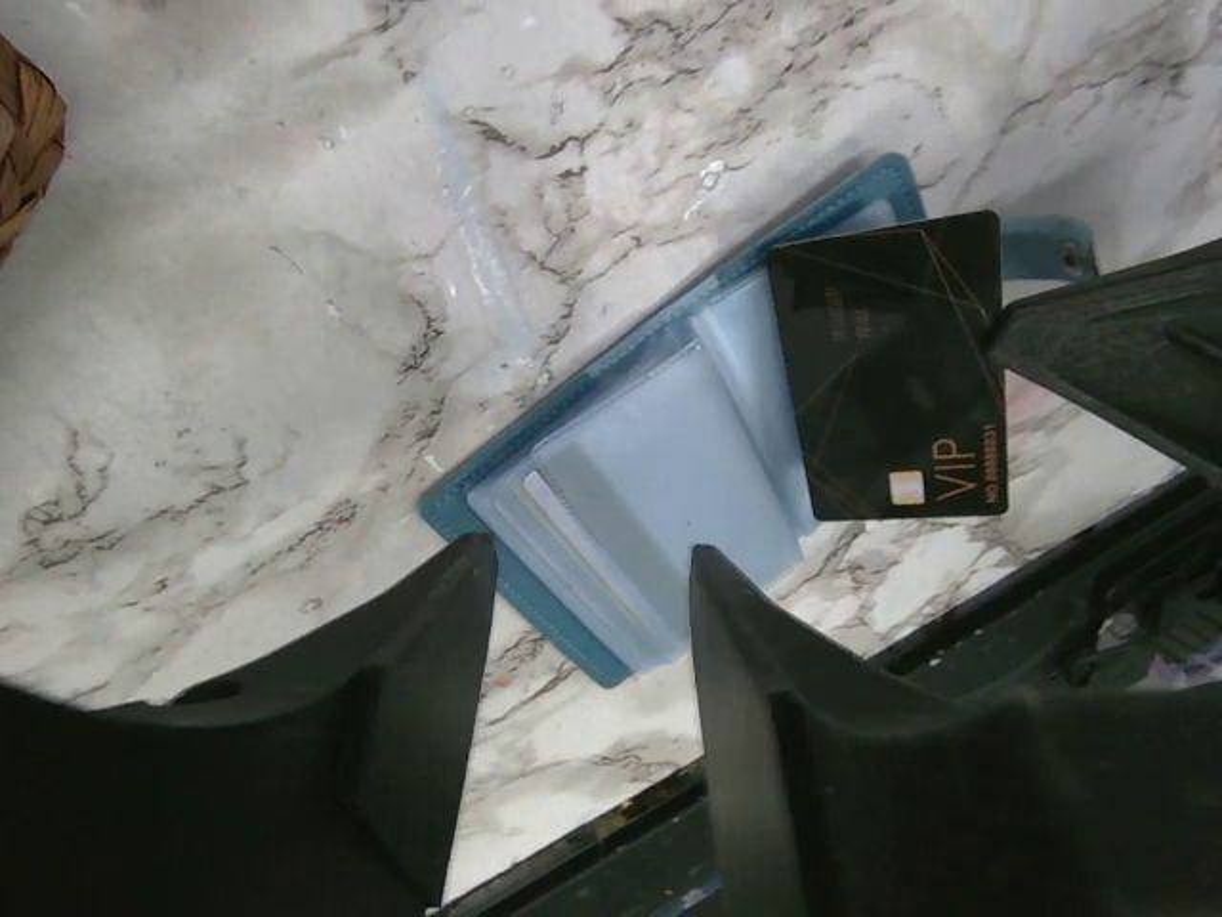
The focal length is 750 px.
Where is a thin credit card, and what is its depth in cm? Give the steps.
Position in the image: (888, 310)
Opposite edges: (786, 374), (990, 363)
Size in the image = √((990 − 786)² + (374 − 363)²) = 204 px
True size ≈ 5.1 cm
Depth = focal length × true size ÷ size in the image = 750 × 5.1 ÷ 204 = 18.7 cm
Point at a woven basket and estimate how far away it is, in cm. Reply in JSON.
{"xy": [31, 106], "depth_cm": 12.4}
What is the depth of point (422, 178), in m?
0.163
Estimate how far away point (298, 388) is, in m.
0.173
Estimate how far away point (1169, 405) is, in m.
0.173
